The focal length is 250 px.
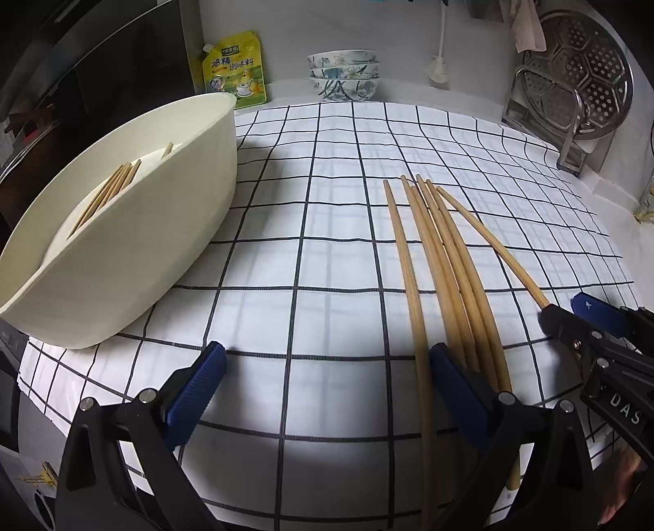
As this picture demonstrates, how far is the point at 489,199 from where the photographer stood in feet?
0.638

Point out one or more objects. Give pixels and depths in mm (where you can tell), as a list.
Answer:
- yellow pouch (235, 68): 347 mm
- checked cloth (311, 262): 151 mm
- metal steamer rack (585, 86)
- cream tub (155, 245): 104 mm

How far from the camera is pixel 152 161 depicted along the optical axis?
221mm

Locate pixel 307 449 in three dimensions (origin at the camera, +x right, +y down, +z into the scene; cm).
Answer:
(-0.8, 7.5, 8.8)

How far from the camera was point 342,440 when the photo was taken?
90 mm

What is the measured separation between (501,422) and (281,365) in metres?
0.096

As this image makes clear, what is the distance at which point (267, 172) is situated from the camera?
219mm

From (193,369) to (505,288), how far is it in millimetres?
181

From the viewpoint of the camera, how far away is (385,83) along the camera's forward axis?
0.390 m

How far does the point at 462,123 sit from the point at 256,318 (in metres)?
0.375

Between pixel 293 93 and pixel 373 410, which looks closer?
pixel 373 410

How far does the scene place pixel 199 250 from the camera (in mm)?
144

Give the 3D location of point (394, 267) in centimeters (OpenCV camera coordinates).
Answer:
(4.1, -0.4, 14.7)

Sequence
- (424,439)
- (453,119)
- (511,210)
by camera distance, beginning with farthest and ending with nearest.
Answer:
(453,119), (511,210), (424,439)

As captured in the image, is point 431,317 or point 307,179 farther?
point 307,179

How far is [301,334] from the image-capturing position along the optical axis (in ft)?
0.401

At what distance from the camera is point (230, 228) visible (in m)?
0.172

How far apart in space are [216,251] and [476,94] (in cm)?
60.3
